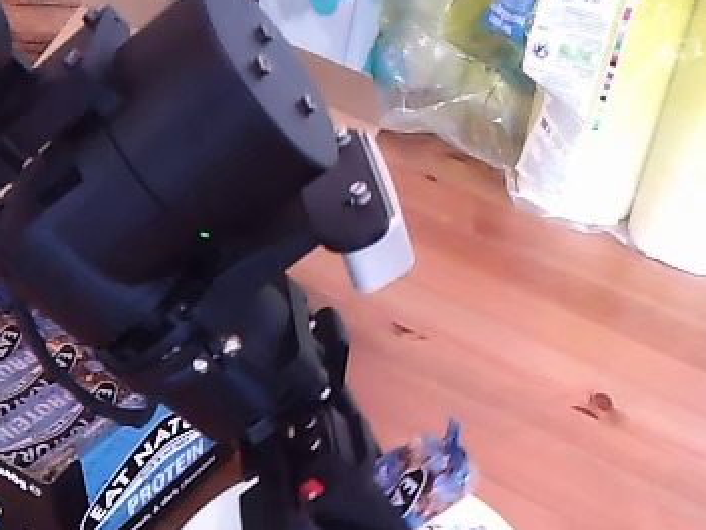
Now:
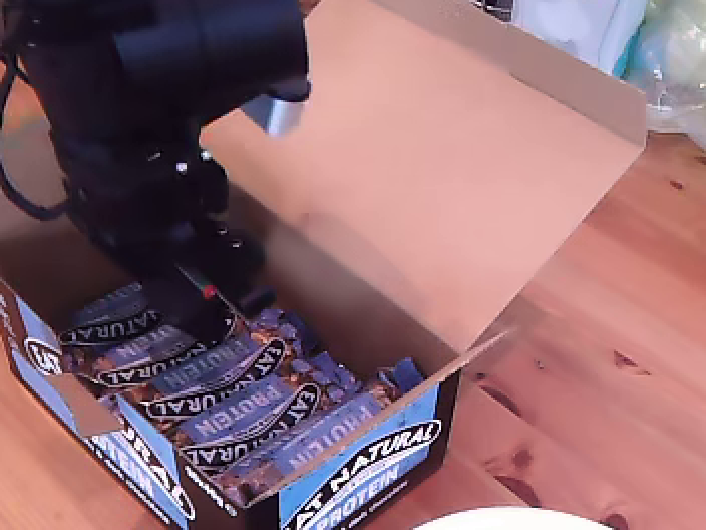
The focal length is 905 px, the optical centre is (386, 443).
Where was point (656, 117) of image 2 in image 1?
[404, 118]
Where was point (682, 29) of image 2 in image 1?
[415, 38]
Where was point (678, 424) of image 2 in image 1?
[456, 377]
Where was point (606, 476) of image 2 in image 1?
[398, 429]
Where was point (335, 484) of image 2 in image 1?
[140, 458]
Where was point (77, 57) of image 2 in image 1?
moved
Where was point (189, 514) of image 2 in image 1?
out of view
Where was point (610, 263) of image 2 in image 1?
hidden
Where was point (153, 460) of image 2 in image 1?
out of view
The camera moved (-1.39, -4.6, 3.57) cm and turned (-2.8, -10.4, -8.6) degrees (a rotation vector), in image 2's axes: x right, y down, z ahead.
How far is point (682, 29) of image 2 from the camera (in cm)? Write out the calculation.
In image 1: (415, 38)
Lens distortion: small
Corrected for the turn = (415, 38) rotated by (2.8, 10.4, 8.6) degrees = (652, -7)
Shift in y = -7 - 29 = -36 px
Pixels from centre = -7 - 443 = -450 px
Depth = (focal length * move down - pixels from centre * move ahead) / shift = (905 * (-4.6) - (-450) * 3.57) / (-36) = (-4163 - (-1606.5)) / (-36) = -2556.5 / (-36) = 71.0 cm
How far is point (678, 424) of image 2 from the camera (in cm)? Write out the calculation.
In image 1: (456, 377)
Lens distortion: small
Corrected for the turn = (456, 377) rotated by (2.8, 10.4, 8.6) degrees = (639, 354)
Shift in y = 354 - 424 = -70 px
Pixels from centre = 354 - 443 = -89 px
Depth = (focal length * move down - pixels from centre * move ahead) / shift = (905 * (-4.6) - (-89) * 3.57) / (-70) = (-4163 - (-317.73)) / (-70) = -3845.27 / (-70) = 54.9 cm
